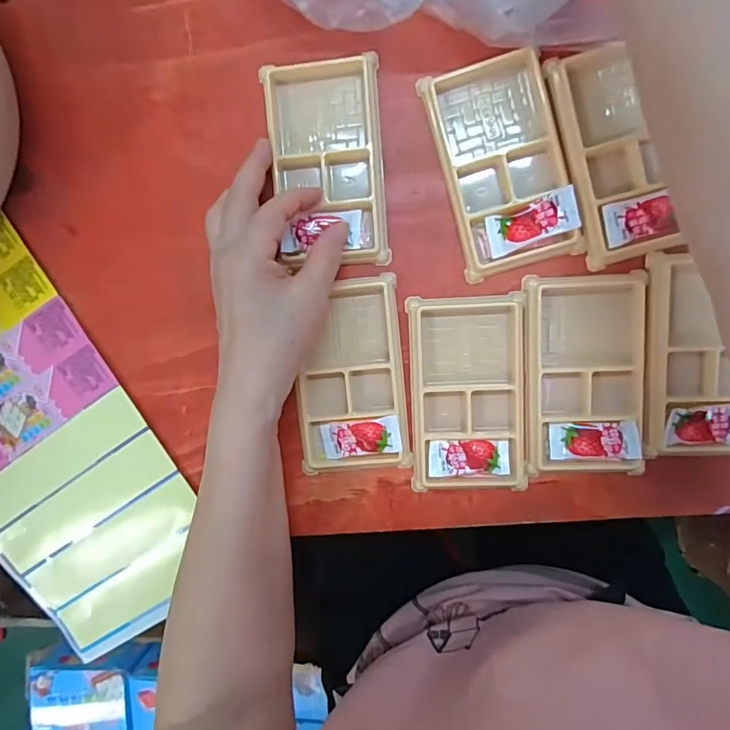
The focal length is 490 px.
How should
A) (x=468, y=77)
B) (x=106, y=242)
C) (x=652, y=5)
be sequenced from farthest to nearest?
1. (x=106, y=242)
2. (x=468, y=77)
3. (x=652, y=5)

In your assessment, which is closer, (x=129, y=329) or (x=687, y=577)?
(x=129, y=329)

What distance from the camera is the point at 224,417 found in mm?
297

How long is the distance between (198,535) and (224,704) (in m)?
0.097

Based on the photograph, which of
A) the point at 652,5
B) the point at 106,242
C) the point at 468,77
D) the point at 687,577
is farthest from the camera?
the point at 687,577

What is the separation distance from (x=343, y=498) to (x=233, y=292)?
173mm

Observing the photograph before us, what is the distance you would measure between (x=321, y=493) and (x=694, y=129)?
305 mm

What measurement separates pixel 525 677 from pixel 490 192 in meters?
0.296

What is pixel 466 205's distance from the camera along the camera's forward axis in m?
0.344

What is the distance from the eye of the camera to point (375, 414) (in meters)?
0.346

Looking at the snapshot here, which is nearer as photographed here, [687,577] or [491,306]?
[491,306]

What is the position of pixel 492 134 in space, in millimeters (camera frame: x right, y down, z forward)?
(86, -155, 339)

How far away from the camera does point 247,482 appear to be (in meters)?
0.294

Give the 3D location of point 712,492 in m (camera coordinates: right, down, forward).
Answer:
(0.243, 0.090, 0.344)

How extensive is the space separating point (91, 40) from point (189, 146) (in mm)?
92

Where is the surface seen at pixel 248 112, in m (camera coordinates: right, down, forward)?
(-0.084, -0.180, 0.357)

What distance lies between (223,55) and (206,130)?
0.050 meters

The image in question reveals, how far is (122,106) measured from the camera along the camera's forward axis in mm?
353

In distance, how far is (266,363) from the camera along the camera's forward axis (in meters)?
0.287

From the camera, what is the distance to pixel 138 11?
0.349 metres

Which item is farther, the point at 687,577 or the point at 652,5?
the point at 687,577

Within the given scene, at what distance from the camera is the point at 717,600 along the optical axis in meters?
0.978

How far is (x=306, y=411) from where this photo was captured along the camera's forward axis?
352 mm
